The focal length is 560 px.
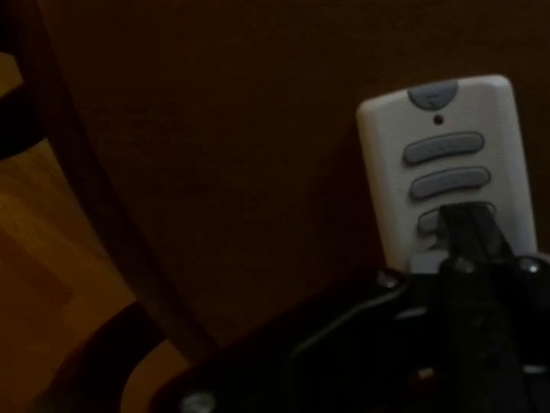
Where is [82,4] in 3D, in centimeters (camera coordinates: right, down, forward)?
(-6.4, -6.9, 20.1)

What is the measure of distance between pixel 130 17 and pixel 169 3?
0.57 inches

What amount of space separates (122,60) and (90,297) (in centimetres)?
93.5

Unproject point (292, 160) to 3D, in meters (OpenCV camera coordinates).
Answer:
(0.007, -0.016, 0.200)

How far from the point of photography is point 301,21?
189mm

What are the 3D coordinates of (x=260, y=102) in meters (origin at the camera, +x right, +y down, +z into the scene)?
(-0.005, -0.036, 0.197)

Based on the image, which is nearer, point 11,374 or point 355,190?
point 355,190

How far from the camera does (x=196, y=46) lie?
7.76 inches

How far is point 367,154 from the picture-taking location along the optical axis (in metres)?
0.18

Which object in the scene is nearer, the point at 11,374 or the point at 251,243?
the point at 251,243

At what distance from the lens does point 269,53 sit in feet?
0.63

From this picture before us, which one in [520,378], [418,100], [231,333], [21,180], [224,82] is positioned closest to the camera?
[520,378]

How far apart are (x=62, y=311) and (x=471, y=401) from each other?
1.10 meters

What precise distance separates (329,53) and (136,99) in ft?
0.23

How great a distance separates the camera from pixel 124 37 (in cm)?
20.1

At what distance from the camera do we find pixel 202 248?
213mm

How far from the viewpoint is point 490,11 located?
0.18 metres

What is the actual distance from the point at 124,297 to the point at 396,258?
3.109 feet

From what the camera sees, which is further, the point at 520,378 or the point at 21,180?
the point at 21,180

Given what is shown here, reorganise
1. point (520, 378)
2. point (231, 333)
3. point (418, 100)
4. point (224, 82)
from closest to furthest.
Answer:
point (520, 378) → point (418, 100) → point (224, 82) → point (231, 333)

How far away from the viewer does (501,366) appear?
0.09 m

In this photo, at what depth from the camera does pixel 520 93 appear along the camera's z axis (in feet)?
0.60

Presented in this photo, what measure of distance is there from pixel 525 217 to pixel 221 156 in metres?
0.11
